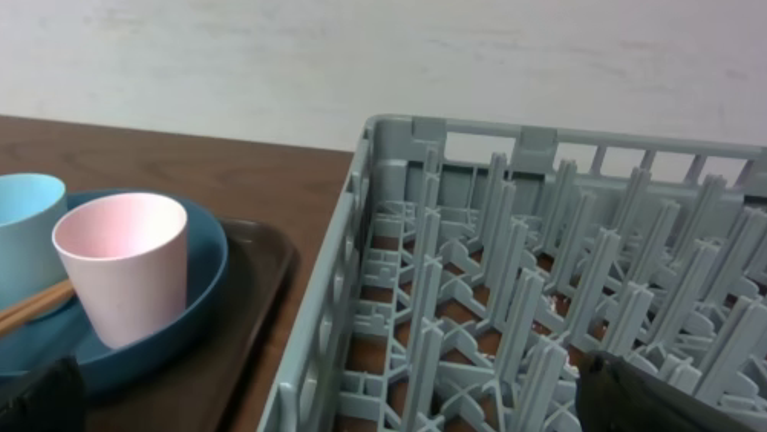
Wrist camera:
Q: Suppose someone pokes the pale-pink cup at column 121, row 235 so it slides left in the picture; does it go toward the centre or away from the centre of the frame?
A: Away from the centre.
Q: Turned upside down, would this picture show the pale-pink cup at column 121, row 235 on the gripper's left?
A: No.
